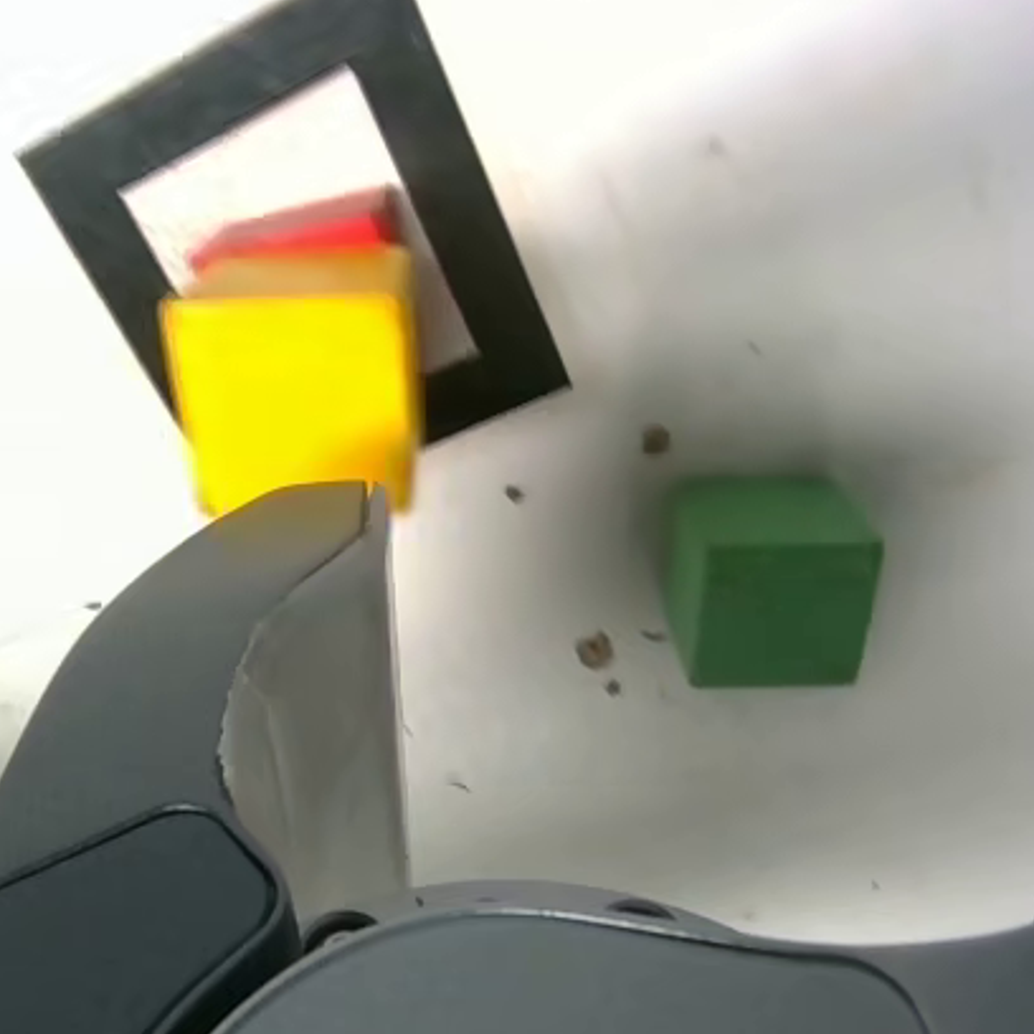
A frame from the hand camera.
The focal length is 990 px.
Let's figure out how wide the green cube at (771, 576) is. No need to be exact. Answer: 5 cm
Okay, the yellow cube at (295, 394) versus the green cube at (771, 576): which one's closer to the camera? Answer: The yellow cube
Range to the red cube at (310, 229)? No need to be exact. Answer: 20 cm
